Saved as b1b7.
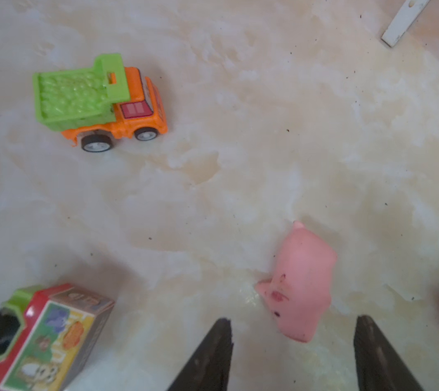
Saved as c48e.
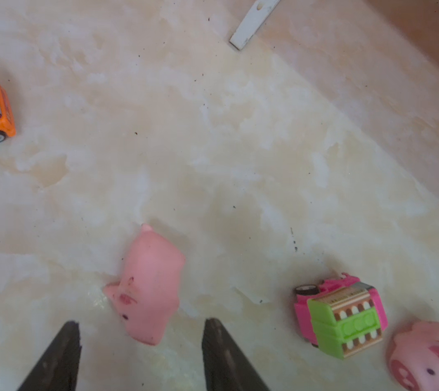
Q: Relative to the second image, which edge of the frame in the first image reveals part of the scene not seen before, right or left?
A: left
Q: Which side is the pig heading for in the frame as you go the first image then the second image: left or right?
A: left
